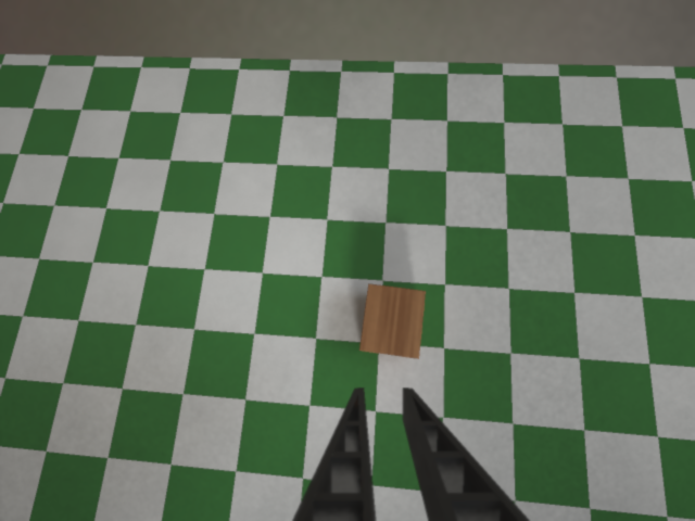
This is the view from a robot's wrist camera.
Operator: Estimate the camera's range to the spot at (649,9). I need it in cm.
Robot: It's roughly 129.4 cm from the lens.
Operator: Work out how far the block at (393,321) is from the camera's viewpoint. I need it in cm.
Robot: It's roughly 19.8 cm from the lens.
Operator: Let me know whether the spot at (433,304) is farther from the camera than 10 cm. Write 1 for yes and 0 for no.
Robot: 1
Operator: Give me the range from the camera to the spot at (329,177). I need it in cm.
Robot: 26.5 cm from the camera.
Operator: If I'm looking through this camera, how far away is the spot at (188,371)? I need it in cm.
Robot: 23.7 cm from the camera.
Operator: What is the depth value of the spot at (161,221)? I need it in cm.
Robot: It's about 26.4 cm away.
